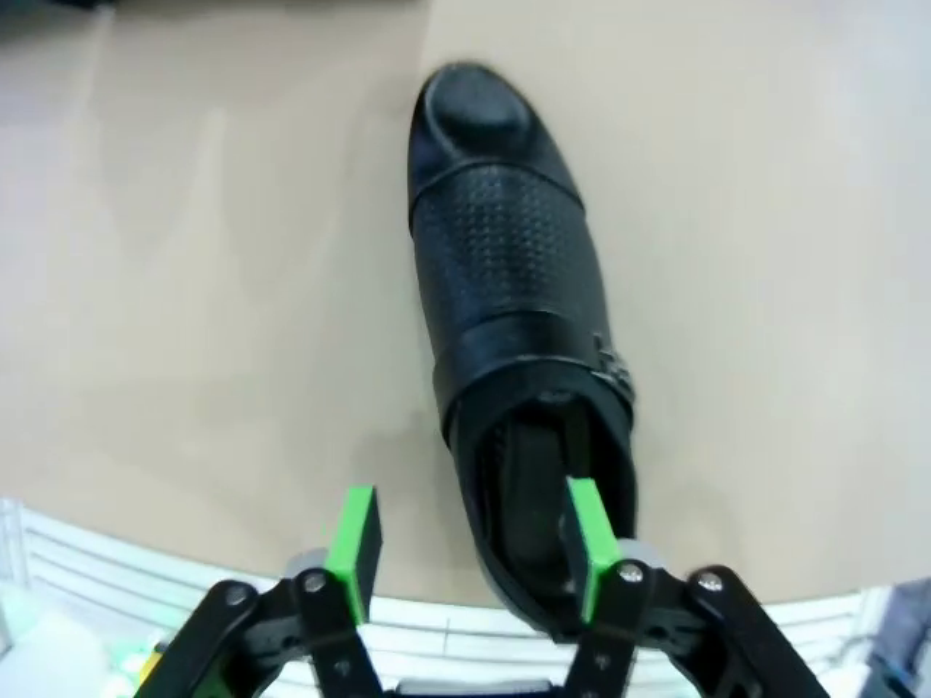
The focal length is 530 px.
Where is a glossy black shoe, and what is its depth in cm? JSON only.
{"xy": [531, 384], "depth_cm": 18.2}
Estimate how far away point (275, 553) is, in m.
0.279
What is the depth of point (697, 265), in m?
0.272
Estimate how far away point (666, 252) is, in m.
0.271
